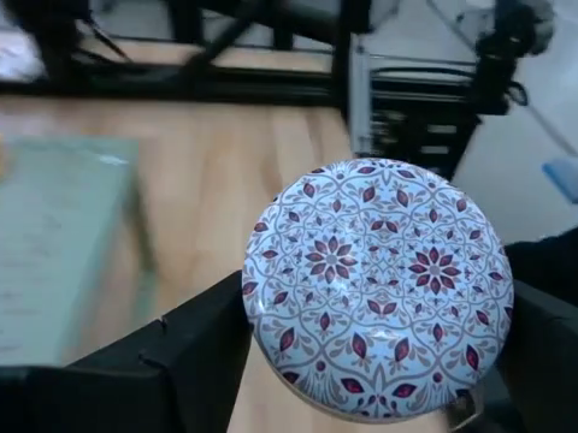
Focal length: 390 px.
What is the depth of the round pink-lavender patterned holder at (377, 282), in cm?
8.5
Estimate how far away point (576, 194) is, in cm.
60.4
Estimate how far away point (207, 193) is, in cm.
40.1
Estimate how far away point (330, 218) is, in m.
0.090
